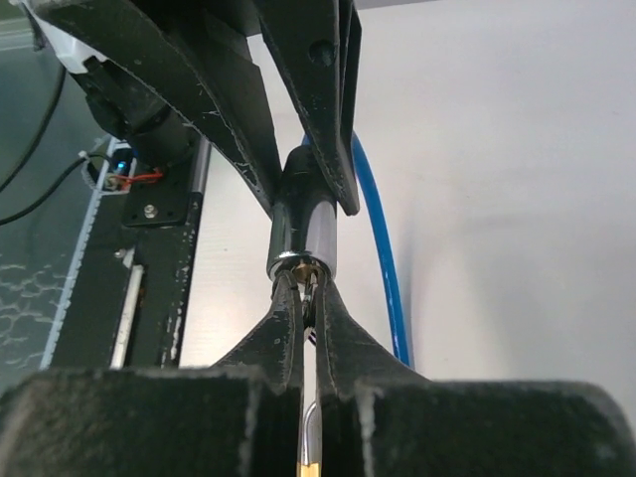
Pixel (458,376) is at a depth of 34 cm.
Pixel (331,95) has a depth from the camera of 13 cm.
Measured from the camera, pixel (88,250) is 45 cm away.
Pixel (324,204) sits 16 cm from the camera.
